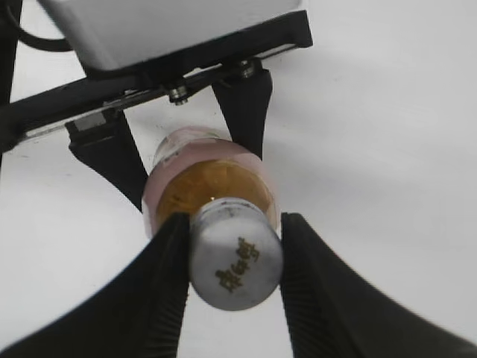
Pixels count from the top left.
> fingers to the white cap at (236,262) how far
Around 0.01m.
